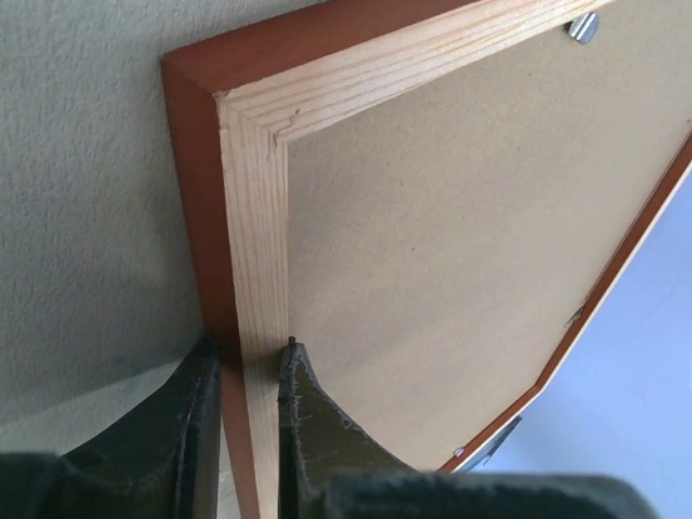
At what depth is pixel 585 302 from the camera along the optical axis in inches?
16.94

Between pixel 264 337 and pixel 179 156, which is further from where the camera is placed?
pixel 264 337

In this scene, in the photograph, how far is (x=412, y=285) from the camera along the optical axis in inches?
7.60

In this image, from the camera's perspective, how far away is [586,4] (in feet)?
0.46

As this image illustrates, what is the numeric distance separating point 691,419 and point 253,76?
62.9 cm

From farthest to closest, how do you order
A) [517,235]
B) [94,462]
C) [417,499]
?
1. [517,235]
2. [94,462]
3. [417,499]

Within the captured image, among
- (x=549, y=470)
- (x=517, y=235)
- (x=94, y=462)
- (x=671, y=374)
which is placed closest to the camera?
(x=94, y=462)

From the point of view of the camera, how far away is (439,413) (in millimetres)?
340

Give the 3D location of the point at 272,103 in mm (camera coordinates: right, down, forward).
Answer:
(-12, -25, 86)

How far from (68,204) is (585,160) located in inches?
8.30

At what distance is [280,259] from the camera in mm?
113

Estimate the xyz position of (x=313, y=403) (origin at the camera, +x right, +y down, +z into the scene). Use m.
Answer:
(-0.006, 0.026, 0.096)

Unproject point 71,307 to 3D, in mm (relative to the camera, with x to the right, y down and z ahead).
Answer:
(-56, 10, 104)

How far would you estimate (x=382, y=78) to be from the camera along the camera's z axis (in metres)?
0.10

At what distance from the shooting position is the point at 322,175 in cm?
12.3

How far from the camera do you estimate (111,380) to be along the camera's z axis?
4.95 inches

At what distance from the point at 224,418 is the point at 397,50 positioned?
11.2 cm

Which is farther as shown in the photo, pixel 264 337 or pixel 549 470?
pixel 549 470

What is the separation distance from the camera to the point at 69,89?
79 mm

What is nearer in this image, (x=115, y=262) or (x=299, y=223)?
(x=115, y=262)

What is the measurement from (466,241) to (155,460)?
15.6 cm

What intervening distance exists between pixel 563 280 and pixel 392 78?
0.28 meters

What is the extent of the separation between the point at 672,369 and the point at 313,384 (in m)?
0.57
